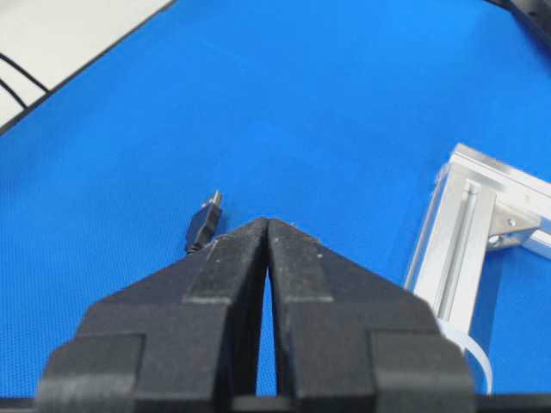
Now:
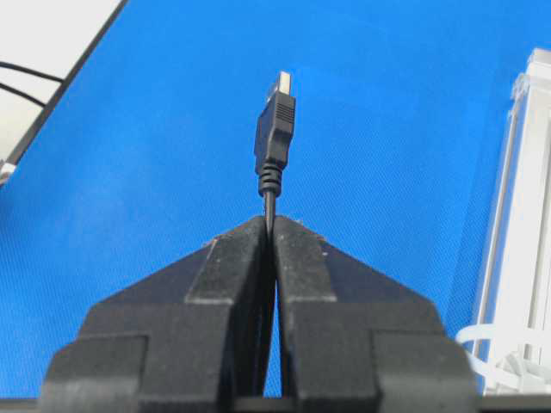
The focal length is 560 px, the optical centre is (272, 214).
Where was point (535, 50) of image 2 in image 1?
[458, 144]
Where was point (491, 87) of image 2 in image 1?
[419, 172]
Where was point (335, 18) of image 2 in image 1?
[298, 93]
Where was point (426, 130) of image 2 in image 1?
[361, 193]
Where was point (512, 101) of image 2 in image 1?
[435, 185]
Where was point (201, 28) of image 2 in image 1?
[183, 75]
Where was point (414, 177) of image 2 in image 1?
[346, 227]
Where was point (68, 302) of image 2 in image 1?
[12, 268]
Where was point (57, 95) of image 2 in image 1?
[40, 98]
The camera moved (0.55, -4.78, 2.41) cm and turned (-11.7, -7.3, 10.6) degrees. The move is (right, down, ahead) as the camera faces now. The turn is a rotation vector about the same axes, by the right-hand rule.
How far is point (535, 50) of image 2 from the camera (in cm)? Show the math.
In image 1: (458, 144)
Lens distortion: small
Without the rotation = (458, 144) rotated by (11.7, 7.3, -10.6) degrees = (525, -28)
Disparity in y = -28 - 50 = -78 px
Pixels from centre = -28 - 214 = -242 px
Depth = (focal length * move down - pixels from centre * move ahead) / disparity = (560 * (-4.78) - (-242) * 2.41) / (-78) = (-2676.8 - (-583.22)) / (-78) = -2093.58 / (-78) = 26.8 cm
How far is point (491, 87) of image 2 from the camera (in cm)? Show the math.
In image 1: (419, 172)
Lens distortion: small
Without the rotation = (419, 172) rotated by (11.7, 7.3, -10.6) degrees = (484, 13)
Disparity in y = 13 - 87 = -74 px
Pixels from centre = 13 - 214 = -201 px
Depth = (focal length * move down - pixels from centre * move ahead) / disparity = (560 * (-4.78) - (-201) * 2.41) / (-74) = (-2676.8 - (-484.41)) / (-74) = -2192.39 / (-74) = 29.6 cm
